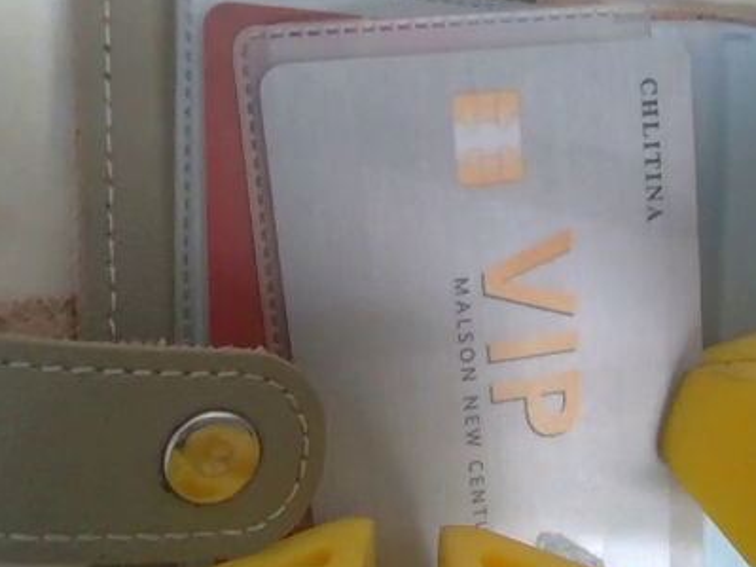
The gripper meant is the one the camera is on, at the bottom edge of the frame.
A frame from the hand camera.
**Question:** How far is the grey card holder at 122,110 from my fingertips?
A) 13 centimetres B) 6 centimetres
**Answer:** B

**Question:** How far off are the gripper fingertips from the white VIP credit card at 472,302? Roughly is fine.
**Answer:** 3 centimetres

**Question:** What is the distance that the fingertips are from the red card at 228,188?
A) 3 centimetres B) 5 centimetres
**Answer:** B

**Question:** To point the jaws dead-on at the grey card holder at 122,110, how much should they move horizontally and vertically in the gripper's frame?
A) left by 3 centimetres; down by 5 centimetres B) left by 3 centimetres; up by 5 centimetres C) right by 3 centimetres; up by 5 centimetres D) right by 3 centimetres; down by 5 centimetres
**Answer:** B

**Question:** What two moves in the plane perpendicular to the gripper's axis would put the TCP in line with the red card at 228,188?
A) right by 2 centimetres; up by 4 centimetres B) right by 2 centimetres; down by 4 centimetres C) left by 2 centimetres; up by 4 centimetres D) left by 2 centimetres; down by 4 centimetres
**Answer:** C

